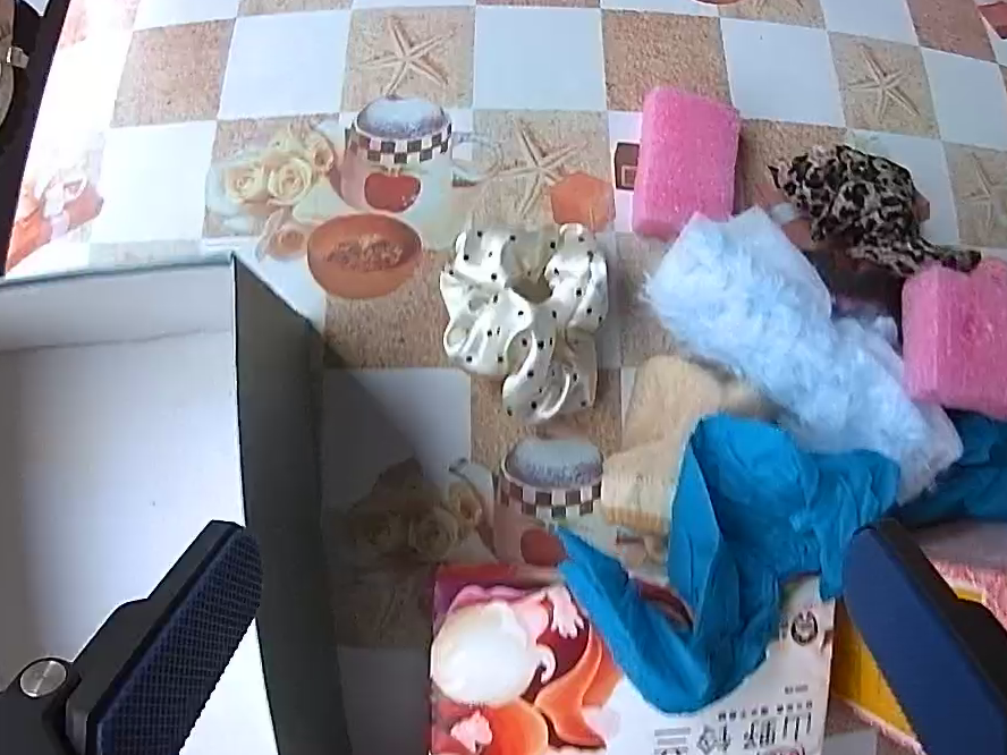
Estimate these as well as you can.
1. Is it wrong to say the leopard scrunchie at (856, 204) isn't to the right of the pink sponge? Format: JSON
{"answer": "yes"}
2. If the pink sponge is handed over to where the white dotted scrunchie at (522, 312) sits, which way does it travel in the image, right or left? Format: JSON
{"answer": "left"}
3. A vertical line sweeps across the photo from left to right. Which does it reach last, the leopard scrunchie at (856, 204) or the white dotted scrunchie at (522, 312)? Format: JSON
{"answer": "the leopard scrunchie"}
